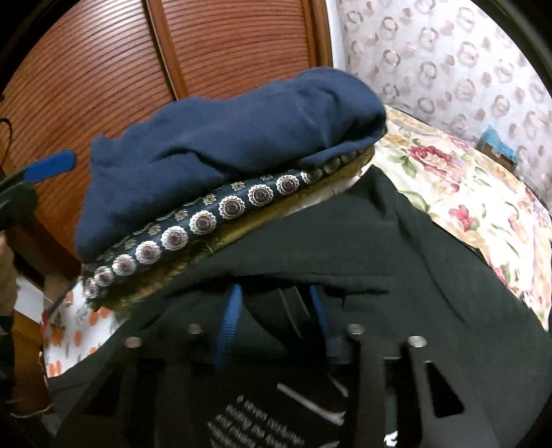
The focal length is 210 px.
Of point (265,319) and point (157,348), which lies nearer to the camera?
point (157,348)
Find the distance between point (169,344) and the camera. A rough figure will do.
7 cm
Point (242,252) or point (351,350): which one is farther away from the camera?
point (242,252)
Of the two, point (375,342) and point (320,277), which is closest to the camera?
point (375,342)
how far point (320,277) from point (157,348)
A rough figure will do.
9 cm
